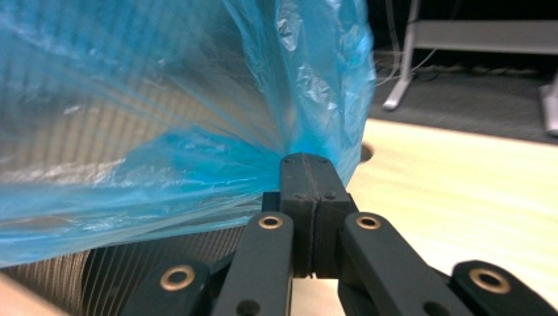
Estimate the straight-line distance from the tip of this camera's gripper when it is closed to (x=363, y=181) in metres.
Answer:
0.233

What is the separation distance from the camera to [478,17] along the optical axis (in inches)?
61.62

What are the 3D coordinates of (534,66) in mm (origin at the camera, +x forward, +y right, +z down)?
(1758, 1594, -572)

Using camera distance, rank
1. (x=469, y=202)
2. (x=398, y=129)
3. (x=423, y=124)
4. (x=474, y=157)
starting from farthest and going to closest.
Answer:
1. (x=423, y=124)
2. (x=398, y=129)
3. (x=474, y=157)
4. (x=469, y=202)

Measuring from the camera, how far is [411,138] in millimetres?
379

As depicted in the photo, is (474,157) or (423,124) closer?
(474,157)

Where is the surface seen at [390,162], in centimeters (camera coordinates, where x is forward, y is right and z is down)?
(34.8, 13.7, 0.5)

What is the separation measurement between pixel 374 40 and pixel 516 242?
82.25 inches

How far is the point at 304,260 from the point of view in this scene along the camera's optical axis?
0.089m

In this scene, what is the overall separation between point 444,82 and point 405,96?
1.084 ft

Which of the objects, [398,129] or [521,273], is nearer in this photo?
[521,273]

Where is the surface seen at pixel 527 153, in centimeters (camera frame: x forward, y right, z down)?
(33.4, 29.4, -0.6)

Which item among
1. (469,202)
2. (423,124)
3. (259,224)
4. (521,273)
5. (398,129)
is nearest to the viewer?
(259,224)

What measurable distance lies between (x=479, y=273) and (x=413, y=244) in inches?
8.46

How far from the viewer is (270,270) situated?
61 millimetres

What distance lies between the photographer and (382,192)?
30.9 centimetres

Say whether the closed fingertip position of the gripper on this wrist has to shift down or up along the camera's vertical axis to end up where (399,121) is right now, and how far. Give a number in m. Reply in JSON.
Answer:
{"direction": "up", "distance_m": 0.207}

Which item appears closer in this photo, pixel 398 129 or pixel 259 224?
pixel 259 224

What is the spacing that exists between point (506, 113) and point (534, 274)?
164.4 cm

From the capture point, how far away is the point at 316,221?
8.9cm

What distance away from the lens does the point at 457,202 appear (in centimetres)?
28.8

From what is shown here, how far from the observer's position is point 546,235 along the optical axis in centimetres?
24.9

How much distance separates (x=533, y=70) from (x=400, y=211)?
2.177 meters

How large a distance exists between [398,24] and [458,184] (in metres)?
1.868

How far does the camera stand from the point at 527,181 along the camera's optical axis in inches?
11.82

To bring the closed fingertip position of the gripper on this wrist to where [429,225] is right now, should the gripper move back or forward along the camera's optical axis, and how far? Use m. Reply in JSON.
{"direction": "forward", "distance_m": 0.157}

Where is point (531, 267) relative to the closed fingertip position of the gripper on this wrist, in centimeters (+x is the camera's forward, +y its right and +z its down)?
(11.6, 19.4, 8.0)
